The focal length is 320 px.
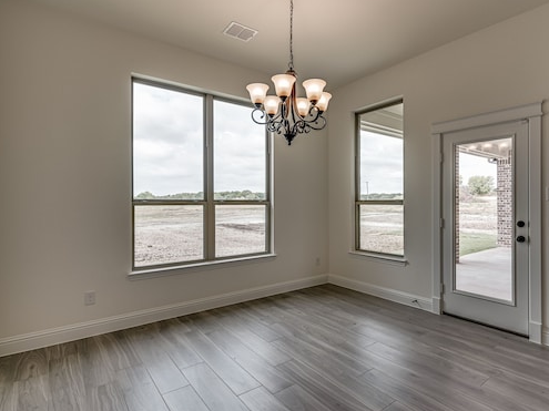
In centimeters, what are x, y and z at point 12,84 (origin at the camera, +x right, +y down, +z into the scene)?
(-220, -103, 285)

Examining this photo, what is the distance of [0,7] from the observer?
9.16ft

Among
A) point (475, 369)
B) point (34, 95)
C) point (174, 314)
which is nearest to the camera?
point (475, 369)

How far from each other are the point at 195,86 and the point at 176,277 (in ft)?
7.22

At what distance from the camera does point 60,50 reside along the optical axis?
303cm

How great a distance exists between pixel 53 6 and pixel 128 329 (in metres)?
3.09

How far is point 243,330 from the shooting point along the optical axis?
3.24m

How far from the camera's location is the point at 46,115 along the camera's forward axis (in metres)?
2.98

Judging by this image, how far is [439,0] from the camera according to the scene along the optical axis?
2.65 m

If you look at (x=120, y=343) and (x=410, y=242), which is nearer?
(x=120, y=343)

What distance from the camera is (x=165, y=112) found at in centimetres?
371

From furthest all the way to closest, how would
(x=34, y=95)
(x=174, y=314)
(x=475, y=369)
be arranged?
(x=174, y=314), (x=34, y=95), (x=475, y=369)

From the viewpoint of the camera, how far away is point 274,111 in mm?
2705

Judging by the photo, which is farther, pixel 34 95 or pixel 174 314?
pixel 174 314

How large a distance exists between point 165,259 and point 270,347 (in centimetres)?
159

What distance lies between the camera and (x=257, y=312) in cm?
373

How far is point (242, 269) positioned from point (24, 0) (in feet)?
11.1

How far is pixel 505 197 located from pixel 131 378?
3616 mm

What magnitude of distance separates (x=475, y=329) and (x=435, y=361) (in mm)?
934

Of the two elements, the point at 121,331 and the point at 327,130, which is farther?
the point at 327,130

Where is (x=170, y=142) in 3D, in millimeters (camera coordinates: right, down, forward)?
(-1171, -721, 3724)

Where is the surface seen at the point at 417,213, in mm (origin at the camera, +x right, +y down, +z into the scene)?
(1725, 91, 3776)

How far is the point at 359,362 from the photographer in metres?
2.54
